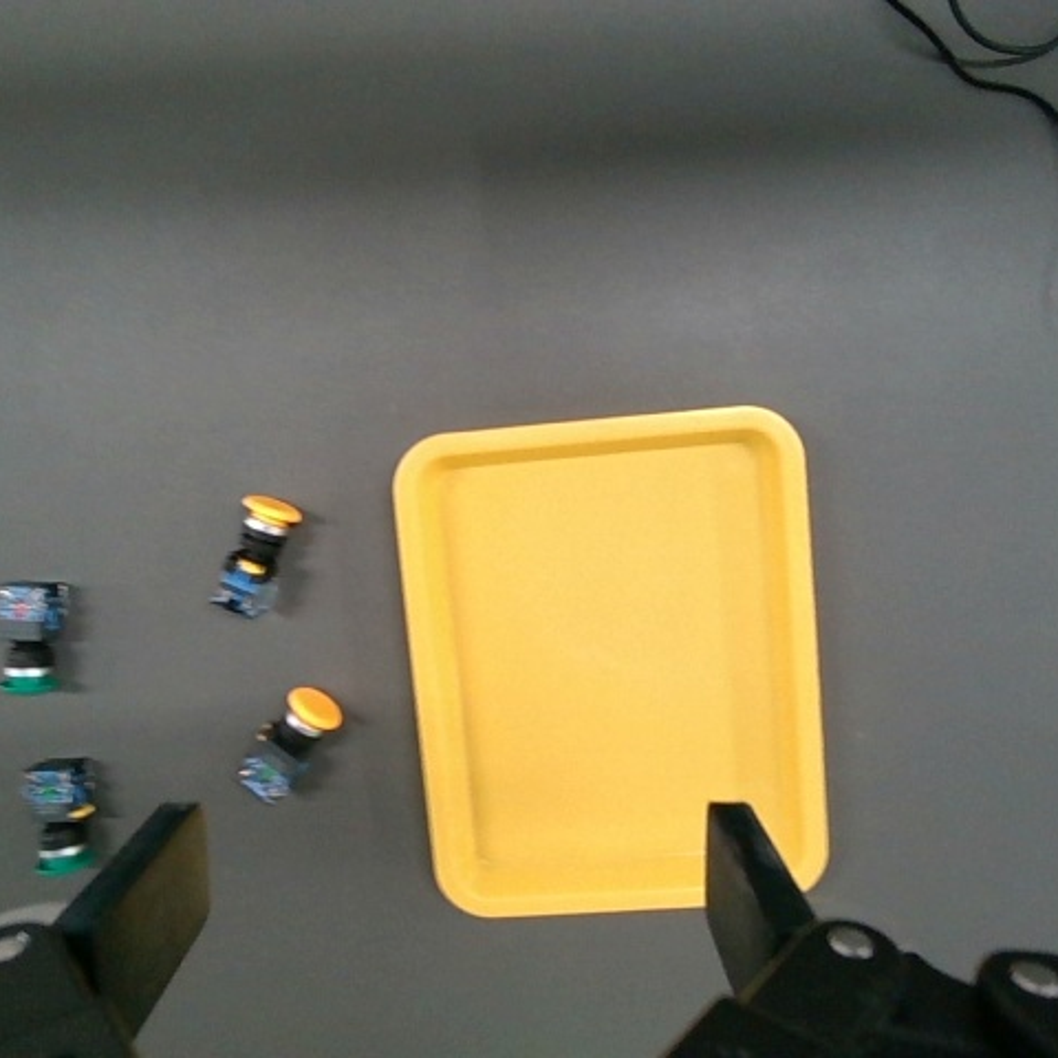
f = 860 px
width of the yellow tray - 26.3 cm
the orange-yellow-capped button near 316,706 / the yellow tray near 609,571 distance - 22.4 cm
